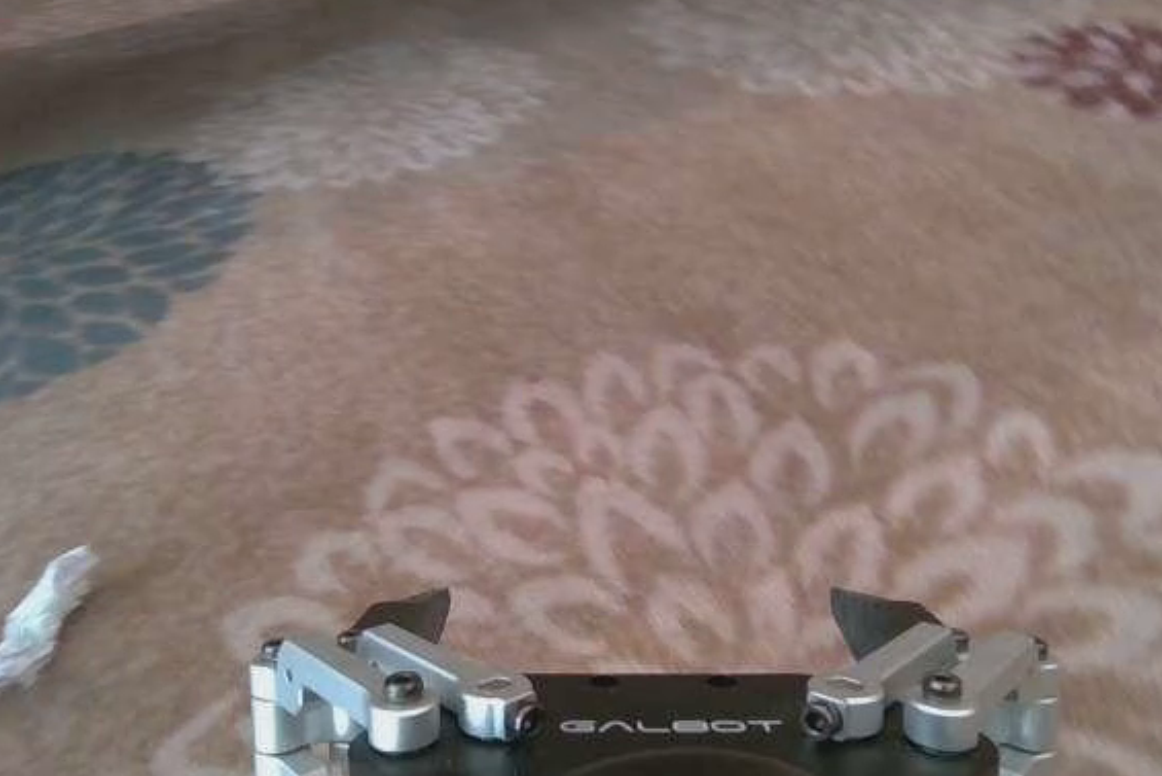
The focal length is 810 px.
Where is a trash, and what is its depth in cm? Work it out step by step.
Pixel: (27, 626)
Endpoints: (7, 616), (51, 653)
Apparent size = sqrt((51 - 7)**2 + (653 - 616)**2) = 57 px
Physical size ~ 2.5 cm
Distance from the camera = focal length * physical size / apparent size = 810 * 2.5 / 57 = 35.5 cm
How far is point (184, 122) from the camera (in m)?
0.766
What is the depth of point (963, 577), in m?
0.337
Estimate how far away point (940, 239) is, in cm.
51.5
